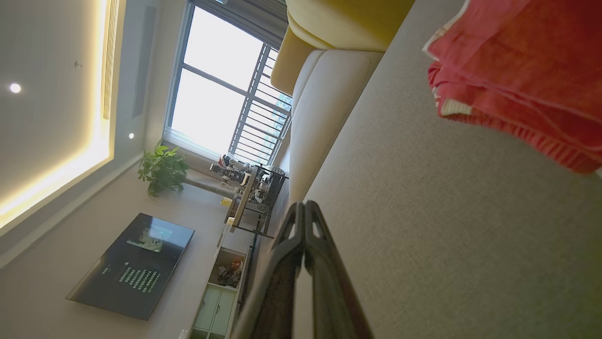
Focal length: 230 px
Input: Which one is more distant from the lens: the potted plant at <162, 172> or the dark television at <132, 264>?
Output: potted plant
Input: What does the dark television at <132, 264> measure across? [centimetres] Number only.
Output: 78
Input: Next: overall length of the dark television at <132, 264>. [centimetres] Number only.
Output: 121
